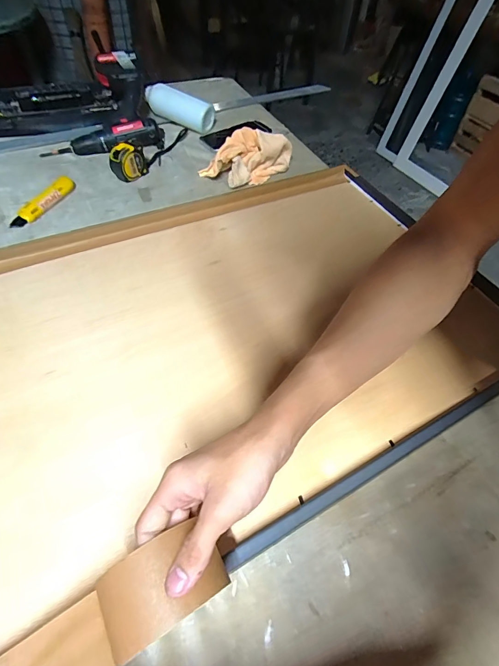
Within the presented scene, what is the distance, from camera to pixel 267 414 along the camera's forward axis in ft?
0.881

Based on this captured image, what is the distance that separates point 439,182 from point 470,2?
95.0cm

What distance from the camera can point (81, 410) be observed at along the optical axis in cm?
42.4

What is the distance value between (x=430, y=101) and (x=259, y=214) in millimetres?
2063

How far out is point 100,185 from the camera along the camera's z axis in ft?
2.280

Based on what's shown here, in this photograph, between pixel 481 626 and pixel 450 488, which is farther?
pixel 450 488

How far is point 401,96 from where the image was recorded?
2093 mm

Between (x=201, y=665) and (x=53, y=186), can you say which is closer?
(x=201, y=665)

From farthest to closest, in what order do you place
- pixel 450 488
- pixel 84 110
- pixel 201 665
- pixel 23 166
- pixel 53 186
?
pixel 84 110
pixel 23 166
pixel 53 186
pixel 450 488
pixel 201 665

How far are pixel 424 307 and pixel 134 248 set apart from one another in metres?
0.450

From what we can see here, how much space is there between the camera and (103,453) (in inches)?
15.74

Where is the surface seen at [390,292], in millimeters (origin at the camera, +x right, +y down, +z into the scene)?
(120, -38, 291)

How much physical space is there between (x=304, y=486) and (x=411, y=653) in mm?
150

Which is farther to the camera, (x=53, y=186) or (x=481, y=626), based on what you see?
(x=53, y=186)

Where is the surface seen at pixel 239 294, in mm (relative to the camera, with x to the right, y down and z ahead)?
(-13, -64, 523)

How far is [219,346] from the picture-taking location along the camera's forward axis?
0.477m

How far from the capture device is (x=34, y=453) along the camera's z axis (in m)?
0.398

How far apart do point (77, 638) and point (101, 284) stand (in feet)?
1.286

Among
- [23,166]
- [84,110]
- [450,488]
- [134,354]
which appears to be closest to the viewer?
[450,488]

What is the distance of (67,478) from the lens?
15.27 inches

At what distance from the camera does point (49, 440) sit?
406mm

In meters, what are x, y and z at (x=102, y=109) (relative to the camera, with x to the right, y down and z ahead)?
(-0.356, -0.553, 0.828)
